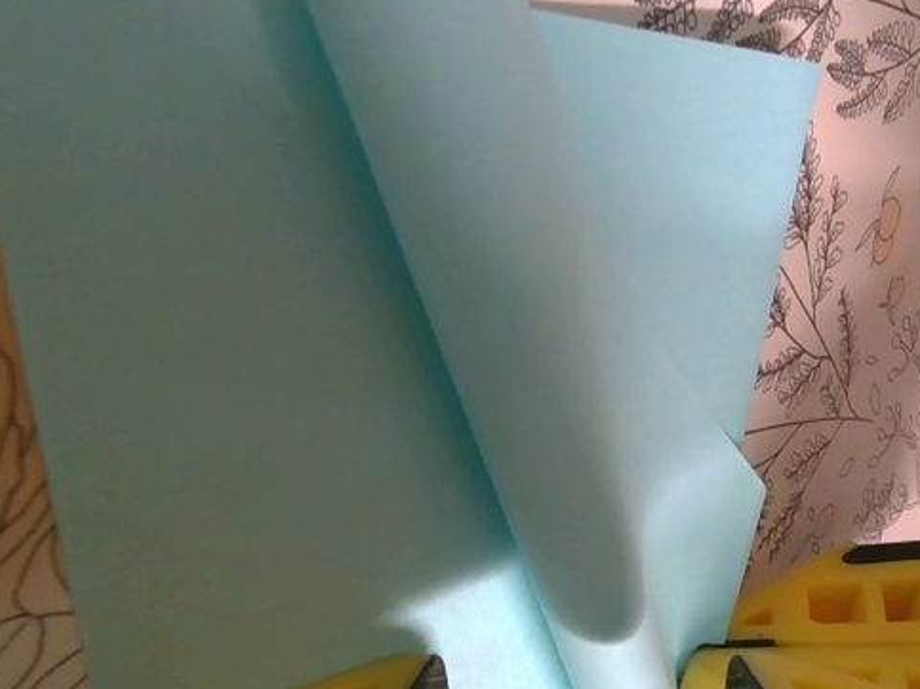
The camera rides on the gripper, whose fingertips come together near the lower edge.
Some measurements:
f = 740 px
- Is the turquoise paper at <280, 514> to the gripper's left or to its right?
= left
